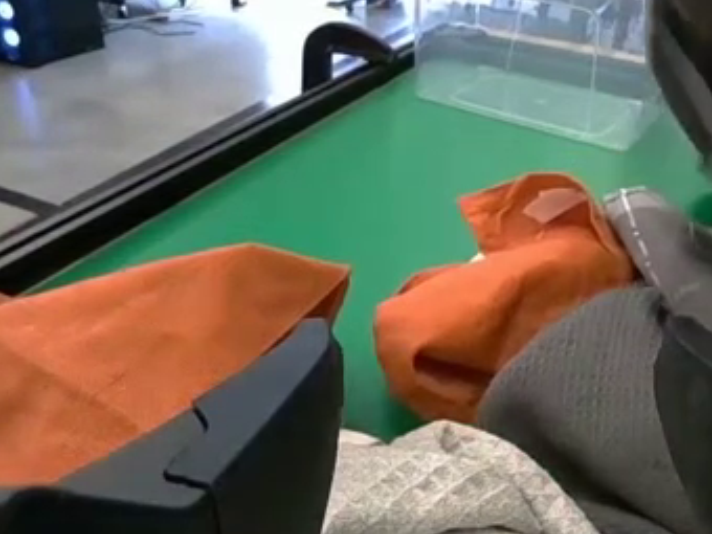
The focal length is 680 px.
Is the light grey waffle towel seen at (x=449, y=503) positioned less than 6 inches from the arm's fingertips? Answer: yes
